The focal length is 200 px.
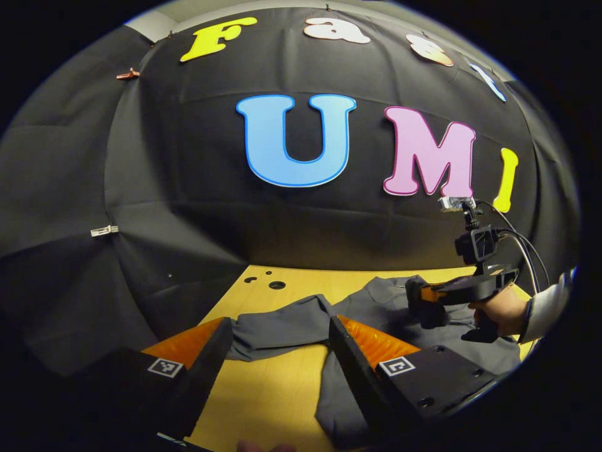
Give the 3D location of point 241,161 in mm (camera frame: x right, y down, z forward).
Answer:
(-169, -217, 540)

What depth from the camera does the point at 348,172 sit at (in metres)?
0.546

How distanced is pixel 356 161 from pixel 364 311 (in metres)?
0.471

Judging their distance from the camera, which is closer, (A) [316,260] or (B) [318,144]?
(B) [318,144]

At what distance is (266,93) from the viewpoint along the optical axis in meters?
0.460

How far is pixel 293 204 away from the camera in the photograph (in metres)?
0.599

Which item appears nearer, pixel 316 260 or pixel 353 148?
pixel 353 148

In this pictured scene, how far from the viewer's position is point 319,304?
432 millimetres

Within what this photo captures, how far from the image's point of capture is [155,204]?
21.79 inches

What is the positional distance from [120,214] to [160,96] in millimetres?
488

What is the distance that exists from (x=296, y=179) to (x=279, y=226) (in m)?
0.181

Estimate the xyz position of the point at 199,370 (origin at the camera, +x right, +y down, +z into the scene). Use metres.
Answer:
(-0.047, 0.081, 0.064)

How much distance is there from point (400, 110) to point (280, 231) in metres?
0.587

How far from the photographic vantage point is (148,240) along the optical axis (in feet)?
1.754

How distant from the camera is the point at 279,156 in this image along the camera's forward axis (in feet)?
1.733

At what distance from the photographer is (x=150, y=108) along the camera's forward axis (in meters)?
0.434

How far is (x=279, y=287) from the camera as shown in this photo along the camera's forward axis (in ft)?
1.979

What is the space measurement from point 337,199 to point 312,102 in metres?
0.335

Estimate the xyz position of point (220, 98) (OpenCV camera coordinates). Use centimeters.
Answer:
(-23.0, -44.7, 45.9)

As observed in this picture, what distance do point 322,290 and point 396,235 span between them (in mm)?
319
